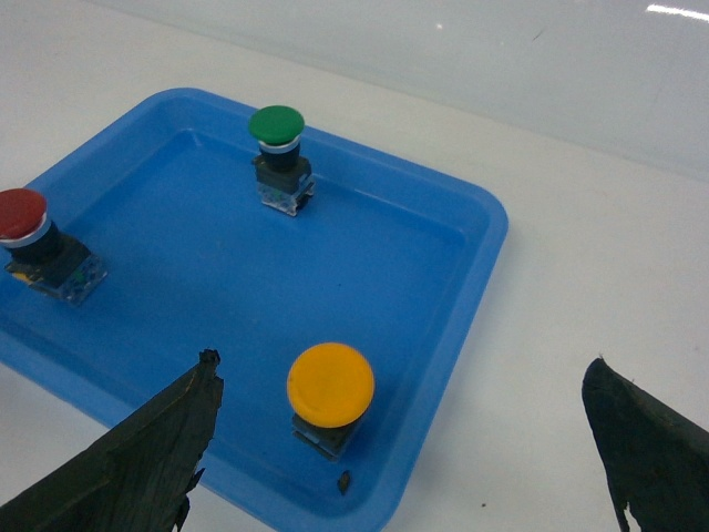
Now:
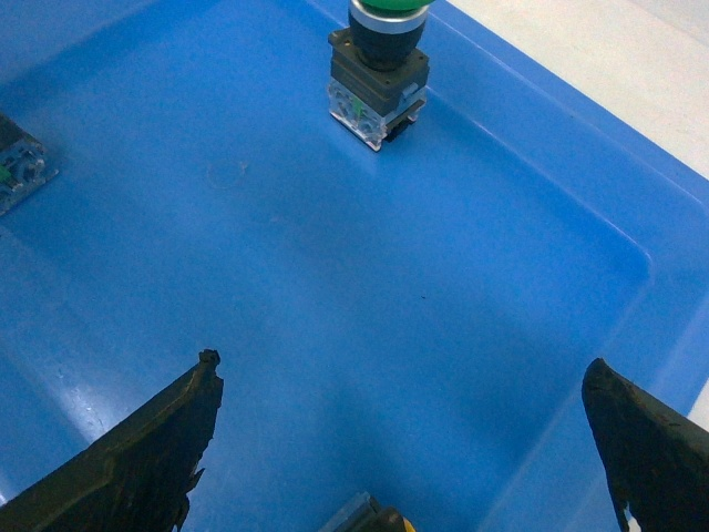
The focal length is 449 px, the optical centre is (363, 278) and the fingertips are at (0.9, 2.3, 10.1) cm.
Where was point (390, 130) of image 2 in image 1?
[298, 202]
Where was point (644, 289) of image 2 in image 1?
[464, 250]
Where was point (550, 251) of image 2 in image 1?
[408, 243]
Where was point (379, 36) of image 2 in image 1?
[277, 155]
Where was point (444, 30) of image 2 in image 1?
[315, 142]
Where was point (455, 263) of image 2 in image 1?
[355, 262]
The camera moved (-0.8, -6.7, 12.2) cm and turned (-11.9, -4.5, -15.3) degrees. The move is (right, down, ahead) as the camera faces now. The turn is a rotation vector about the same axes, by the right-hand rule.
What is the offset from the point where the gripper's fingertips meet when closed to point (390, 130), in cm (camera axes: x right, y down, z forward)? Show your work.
Same point in image 1: (298, 202)
Lens distortion: small
With the camera's turn undone = (298, 202) rotated by (11.9, 4.5, 15.3) degrees = (367, 92)
Parallax in y = 92 - 130 = -38 px
Pixels from centre = 92 - 278 = -186 px
Depth = (focal length * move down - pixels from centre * move ahead) / parallax = (449 * (-6.7) - (-186) * 12.2) / (-38) = (-3008.3 - (-2269.2)) / (-38) = -739.1 / (-38) = 19.4 cm
Right of the camera = (x - centre x) * depth / focal length = (390 - 363) * 19.4 / 449 = 1.2 cm
Down from the camera = (y - centre y) * depth / focal length = (130 - 278) * 19.4 / 449 = -6.4 cm
From the fingertips = (right, down, depth) - fingertips = (1.2, -6.4, 19.4) - (0.9, 2.3, 10.1) = (0.3, -8.7, 9.3) cm
Between the fingers? no
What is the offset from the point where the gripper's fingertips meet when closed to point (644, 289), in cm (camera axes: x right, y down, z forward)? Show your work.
Same point in image 1: (464, 250)
Lens distortion: small
With the camera's turn undone = (464, 250) rotated by (11.9, 4.5, 15.3) degrees = (522, 188)
Parallax in x = 522 - 644 = -122 px
Pixels from centre = 522 - 363 = 159 px
Depth = (focal length * move right - pixels from centre * move ahead) / parallax = (449 * (-0.8) - 159 * 12.2) / (-122) = (-359.2 - 1939.8) / (-122) = -2299 / (-122) = 18.8 cm
Right of the camera = (x - centre x) * depth / focal length = (644 - 363) * 18.8 / 449 = 11.8 cm
Down from the camera = (y - centre y) * depth / focal length = (289 - 278) * 18.8 / 449 = 0.5 cm
From the fingertips = (right, down, depth) - fingertips = (11.8, 0.5, 18.8) - (0.9, 2.3, 10.1) = (10.9, -1.8, 8.7) cm
Between the fingers? no
